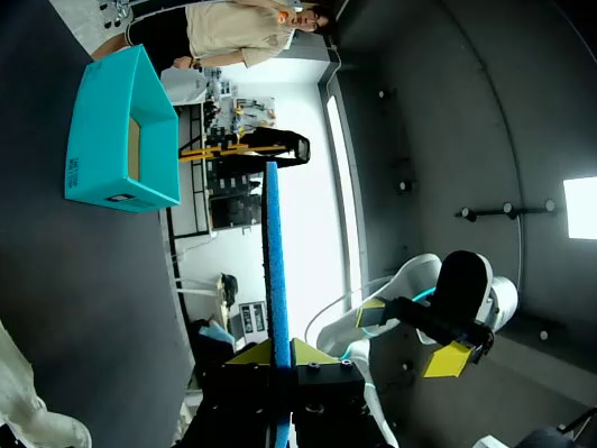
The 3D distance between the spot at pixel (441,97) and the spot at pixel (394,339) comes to 350.7 centimeters.
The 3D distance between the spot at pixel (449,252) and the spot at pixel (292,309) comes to 225.4 centimeters.
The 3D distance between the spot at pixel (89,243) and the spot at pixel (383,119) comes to 378.3 centimeters.
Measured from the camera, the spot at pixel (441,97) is 211.8 centimeters away.
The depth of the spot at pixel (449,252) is 241.0 centimeters.
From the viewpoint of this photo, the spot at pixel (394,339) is 324.3 centimeters away.
